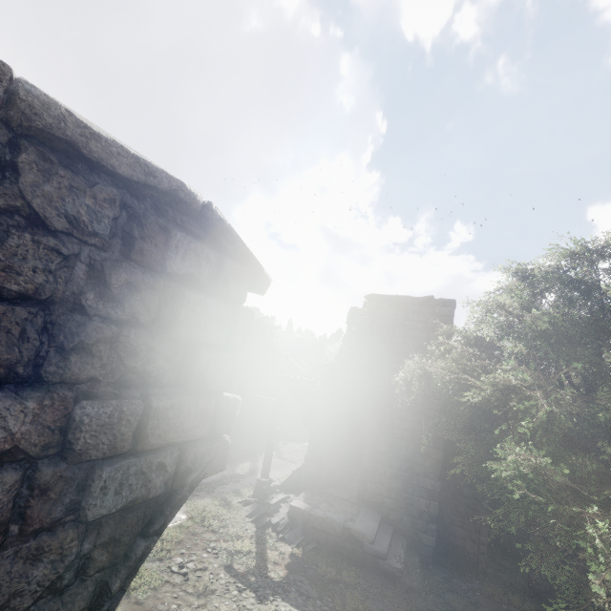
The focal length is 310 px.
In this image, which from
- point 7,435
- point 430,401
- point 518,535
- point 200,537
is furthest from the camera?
point 518,535

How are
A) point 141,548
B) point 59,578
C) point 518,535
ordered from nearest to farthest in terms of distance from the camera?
point 59,578 → point 141,548 → point 518,535

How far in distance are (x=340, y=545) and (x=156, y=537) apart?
1190cm

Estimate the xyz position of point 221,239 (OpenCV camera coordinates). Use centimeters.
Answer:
(-77, -60, 277)

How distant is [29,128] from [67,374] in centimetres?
132

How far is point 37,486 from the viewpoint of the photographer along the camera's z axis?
5.61 feet

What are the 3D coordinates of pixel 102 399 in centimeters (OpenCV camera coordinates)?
(-132, 61, 199)

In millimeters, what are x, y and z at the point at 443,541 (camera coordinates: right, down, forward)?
(5959, 10206, 13195)

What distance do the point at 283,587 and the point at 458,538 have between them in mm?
8541

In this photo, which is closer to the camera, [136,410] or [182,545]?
[136,410]

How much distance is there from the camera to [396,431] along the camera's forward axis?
1384 cm

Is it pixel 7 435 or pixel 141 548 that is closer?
pixel 7 435

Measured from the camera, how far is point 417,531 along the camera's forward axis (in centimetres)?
1268

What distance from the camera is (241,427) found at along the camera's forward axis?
90.8 feet

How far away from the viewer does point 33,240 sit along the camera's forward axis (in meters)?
1.62

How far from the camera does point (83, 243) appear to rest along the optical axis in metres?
1.82

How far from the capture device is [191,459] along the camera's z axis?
264 centimetres

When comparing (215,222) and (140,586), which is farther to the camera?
(140,586)

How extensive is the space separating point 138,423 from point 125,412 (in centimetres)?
16

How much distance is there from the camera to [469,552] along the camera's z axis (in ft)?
41.9

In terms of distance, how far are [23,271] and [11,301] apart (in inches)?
6.3

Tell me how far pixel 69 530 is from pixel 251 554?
10564 millimetres

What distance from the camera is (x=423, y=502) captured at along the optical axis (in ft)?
42.0
